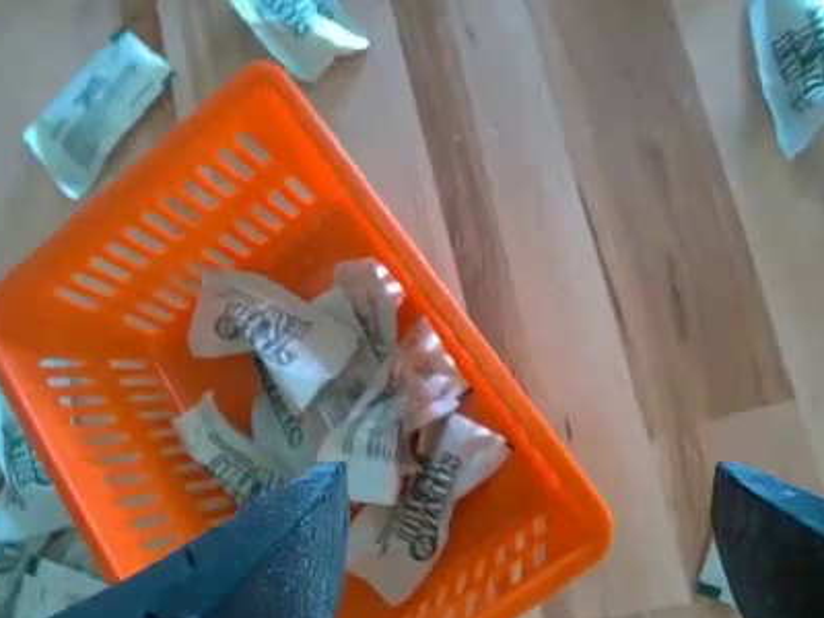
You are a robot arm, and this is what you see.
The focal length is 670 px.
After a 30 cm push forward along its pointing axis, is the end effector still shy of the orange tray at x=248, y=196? No.
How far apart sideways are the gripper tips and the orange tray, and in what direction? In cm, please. Left by 8.1 cm.
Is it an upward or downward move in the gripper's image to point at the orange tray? Up.
